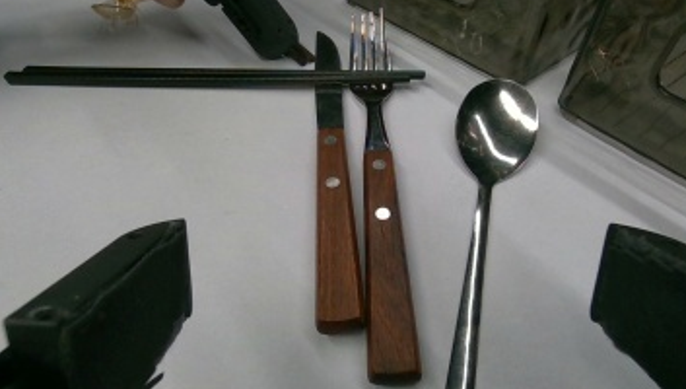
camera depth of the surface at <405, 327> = 13.2 cm
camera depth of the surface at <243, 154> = 20.3 cm
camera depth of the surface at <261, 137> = 21.0 cm
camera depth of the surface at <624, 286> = 8.0 cm
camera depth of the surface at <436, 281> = 15.2 cm
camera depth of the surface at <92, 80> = 24.9 cm
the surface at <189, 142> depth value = 21.1 cm
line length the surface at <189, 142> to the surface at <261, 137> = 3.6 cm
